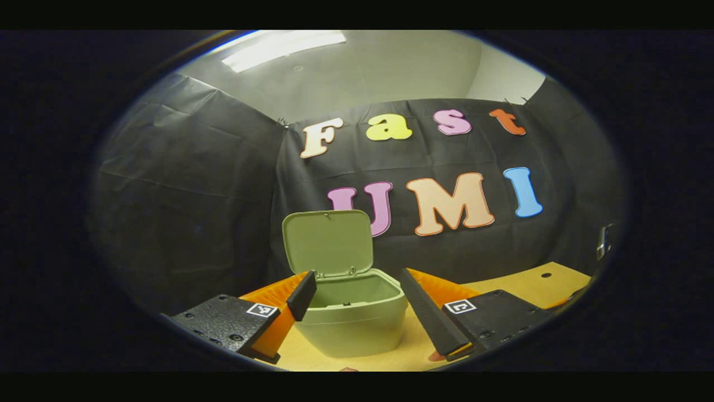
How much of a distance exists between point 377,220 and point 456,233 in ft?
1.162

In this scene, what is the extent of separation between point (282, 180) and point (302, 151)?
0.761 feet

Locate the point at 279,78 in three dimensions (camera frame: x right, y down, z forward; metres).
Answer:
(-0.779, -1.413, 1.196)

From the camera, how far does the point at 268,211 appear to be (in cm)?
86.4

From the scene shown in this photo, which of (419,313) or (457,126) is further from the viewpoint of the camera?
(457,126)

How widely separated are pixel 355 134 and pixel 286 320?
95.5 cm

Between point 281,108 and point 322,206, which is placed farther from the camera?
point 281,108

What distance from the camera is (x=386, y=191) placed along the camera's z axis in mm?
753

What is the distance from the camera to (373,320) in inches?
8.06

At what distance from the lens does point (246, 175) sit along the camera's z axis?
2.406 ft

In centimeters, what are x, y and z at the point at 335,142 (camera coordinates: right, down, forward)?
(-11.9, -37.7, 91.1)

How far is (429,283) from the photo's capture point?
109mm

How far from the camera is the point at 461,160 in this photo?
2.226ft

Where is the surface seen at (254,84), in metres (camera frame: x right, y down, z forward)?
(-1.128, -1.478, 1.248)

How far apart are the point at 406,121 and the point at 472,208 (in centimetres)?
59.6

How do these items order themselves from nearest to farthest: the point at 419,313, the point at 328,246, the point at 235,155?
the point at 419,313 → the point at 328,246 → the point at 235,155

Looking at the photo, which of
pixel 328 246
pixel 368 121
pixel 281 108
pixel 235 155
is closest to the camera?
pixel 328 246

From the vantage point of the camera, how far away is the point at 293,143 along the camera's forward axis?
1.001 m

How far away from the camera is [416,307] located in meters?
0.098

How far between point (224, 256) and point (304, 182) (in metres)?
0.596

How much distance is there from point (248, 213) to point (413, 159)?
827 millimetres

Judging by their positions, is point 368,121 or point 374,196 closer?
point 374,196

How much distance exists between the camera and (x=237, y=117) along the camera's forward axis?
26.62 inches
